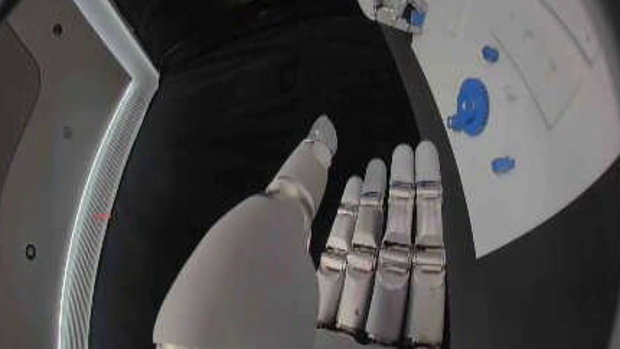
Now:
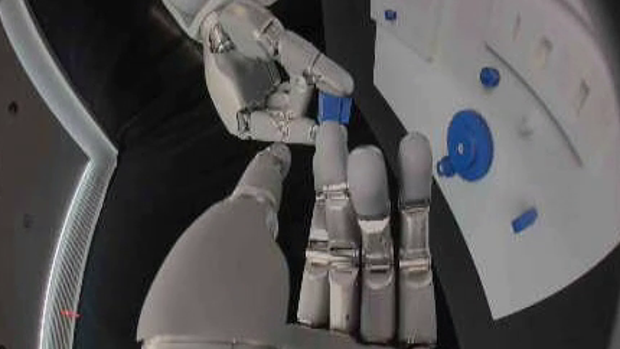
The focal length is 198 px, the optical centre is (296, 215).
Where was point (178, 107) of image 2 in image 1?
[221, 39]
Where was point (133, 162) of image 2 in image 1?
[174, 87]
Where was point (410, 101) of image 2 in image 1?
[435, 65]
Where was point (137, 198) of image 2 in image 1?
[177, 119]
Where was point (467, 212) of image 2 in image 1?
[467, 161]
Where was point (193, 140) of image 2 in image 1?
[236, 71]
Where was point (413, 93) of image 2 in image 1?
[438, 58]
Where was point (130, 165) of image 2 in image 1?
[171, 89]
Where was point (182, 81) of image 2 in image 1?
[228, 14]
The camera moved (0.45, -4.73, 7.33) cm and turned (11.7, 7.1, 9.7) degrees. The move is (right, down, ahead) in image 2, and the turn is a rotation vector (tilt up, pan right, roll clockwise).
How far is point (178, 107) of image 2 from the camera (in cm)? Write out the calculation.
Same point in image 1: (221, 39)
Lens distortion: too large to triangulate
Depth ≈ 125.9 cm
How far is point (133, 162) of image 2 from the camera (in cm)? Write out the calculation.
Same point in image 1: (174, 87)
Lens distortion: too large to triangulate
Depth ≈ 119.7 cm
